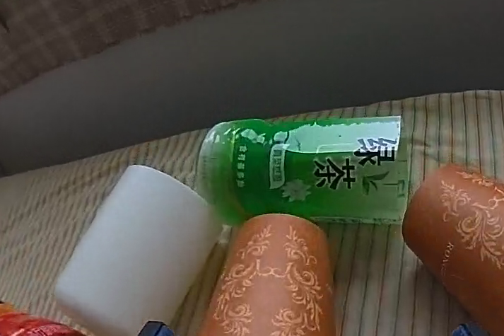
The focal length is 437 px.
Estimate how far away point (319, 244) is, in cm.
21.3
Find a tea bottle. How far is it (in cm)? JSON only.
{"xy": [305, 169], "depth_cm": 22.7}
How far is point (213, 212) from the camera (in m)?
0.247
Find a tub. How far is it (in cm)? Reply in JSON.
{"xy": [138, 254], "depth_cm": 21.5}
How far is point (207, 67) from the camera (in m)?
0.421
